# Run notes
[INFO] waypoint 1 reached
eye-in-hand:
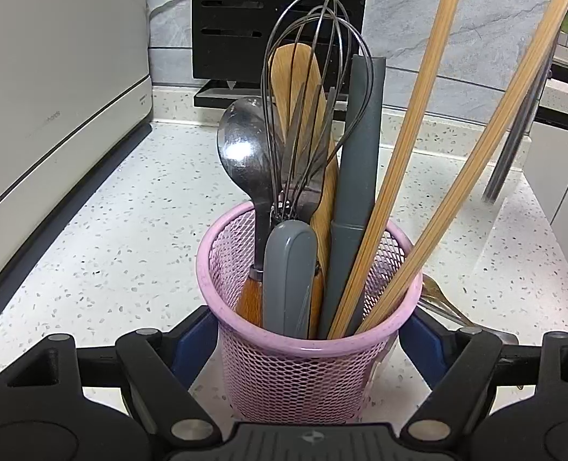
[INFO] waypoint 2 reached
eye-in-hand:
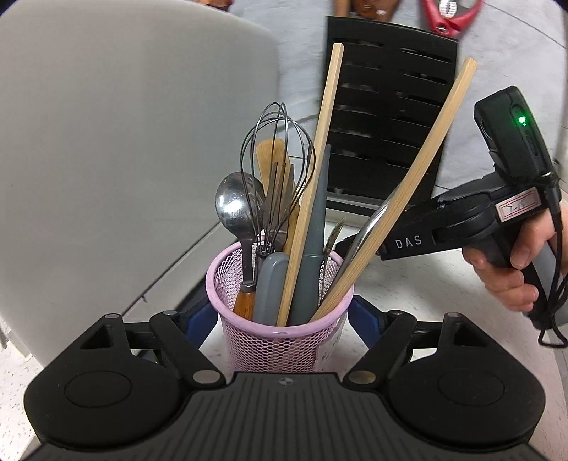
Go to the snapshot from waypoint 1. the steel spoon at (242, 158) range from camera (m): 0.16
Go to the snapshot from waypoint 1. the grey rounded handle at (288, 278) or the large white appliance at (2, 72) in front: grey rounded handle
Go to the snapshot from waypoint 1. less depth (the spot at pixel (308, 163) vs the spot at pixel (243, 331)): spot at pixel (243, 331)
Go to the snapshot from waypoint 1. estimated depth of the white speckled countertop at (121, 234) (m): 0.30
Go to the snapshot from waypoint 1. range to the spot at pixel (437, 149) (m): 0.42
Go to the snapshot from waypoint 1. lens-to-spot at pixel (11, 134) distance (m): 0.23
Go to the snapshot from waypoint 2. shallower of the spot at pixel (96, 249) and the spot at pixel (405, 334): spot at pixel (405, 334)
